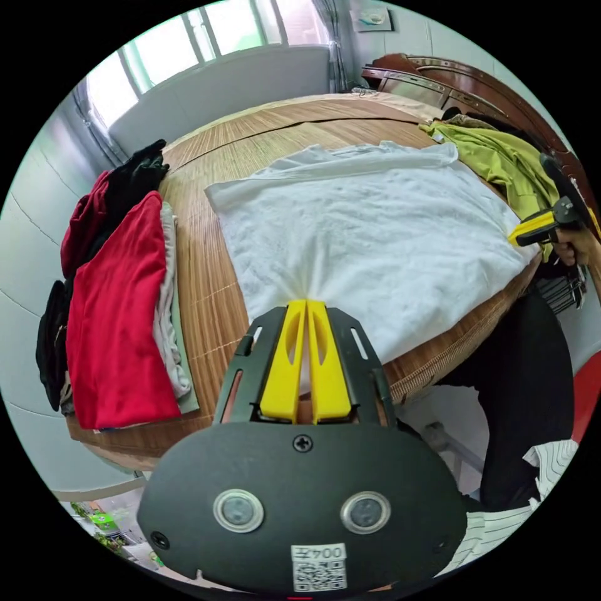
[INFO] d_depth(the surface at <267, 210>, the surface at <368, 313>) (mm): 77
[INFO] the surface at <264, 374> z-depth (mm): 73
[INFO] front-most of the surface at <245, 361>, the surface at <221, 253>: surface at <245, 361>
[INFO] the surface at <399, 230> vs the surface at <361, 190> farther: surface at <361, 190>
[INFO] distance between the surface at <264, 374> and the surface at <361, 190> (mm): 333
